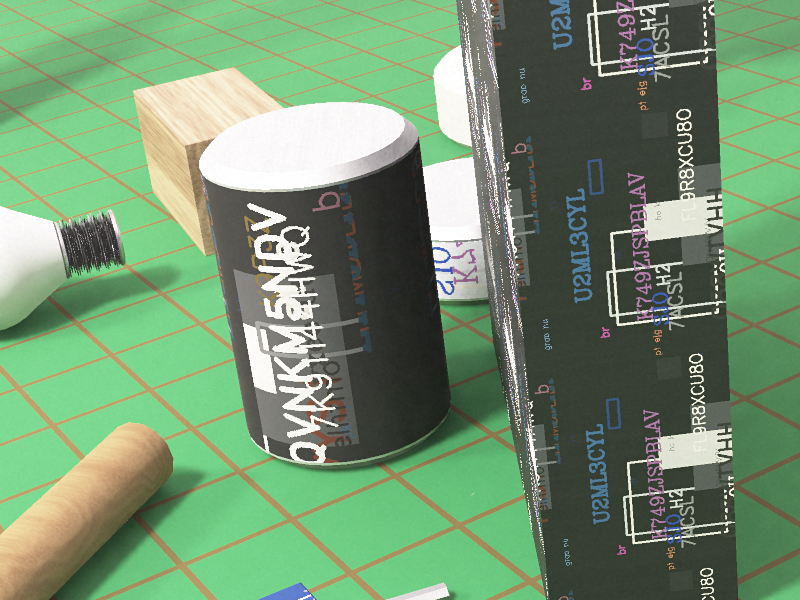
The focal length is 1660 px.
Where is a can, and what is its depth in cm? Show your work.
Pixel: (329, 282)
Edges: (301, 105), (361, 465)
Size in pixels = √((361 − 301)² + (465 − 105)²) = 365 px
Actual size ≈ 12.7 cm
Distance = focal length × actual size / size in pixels = 1660 × 12.7 / 365 = 57.8 cm
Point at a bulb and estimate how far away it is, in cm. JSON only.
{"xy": [49, 257], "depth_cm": 69.3}
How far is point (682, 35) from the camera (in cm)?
40.1
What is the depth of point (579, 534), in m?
0.460
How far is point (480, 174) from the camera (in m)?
0.565
